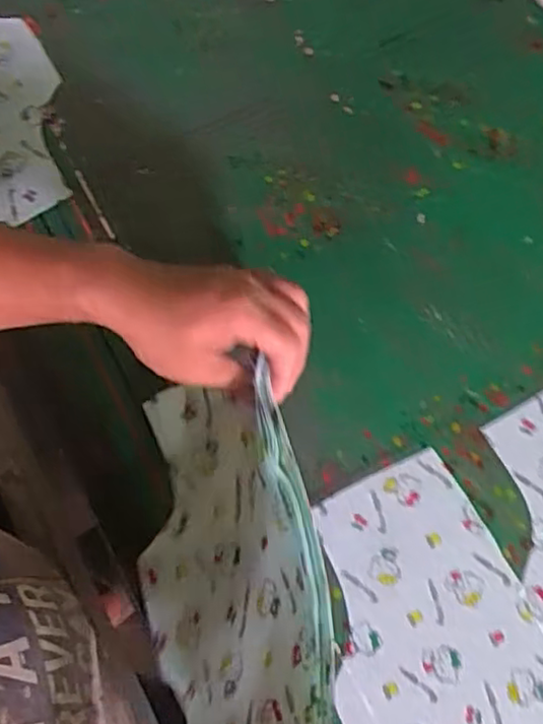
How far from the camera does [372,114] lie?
682 mm

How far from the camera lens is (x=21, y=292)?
18.56 inches

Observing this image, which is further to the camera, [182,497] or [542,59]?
[542,59]

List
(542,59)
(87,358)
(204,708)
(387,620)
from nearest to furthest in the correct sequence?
(204,708)
(387,620)
(87,358)
(542,59)

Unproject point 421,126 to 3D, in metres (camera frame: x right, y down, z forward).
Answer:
(0.143, -0.225, 0.672)

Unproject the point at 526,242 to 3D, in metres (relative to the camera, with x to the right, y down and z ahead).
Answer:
(0.227, -0.107, 0.632)

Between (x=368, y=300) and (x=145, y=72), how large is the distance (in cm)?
33.9

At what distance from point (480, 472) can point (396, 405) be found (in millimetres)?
86

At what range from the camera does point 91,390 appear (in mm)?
605

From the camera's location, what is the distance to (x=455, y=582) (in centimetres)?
54.3

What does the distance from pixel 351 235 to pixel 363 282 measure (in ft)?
0.16

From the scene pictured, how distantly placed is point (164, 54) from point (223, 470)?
17.40 inches

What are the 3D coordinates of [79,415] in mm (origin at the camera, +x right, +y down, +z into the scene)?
(-169, 47, 598)

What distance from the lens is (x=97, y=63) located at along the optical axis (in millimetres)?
720

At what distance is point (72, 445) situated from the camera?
23.24 inches

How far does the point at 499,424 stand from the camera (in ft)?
1.91

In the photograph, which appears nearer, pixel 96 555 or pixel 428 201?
pixel 96 555

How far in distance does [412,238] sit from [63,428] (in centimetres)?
35.6

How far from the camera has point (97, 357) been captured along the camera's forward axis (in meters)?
0.61

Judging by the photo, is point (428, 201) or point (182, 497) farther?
point (428, 201)

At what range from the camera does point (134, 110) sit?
708 mm

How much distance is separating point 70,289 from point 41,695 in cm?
25.6

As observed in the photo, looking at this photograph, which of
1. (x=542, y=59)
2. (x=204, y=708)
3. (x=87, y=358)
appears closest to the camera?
(x=204, y=708)
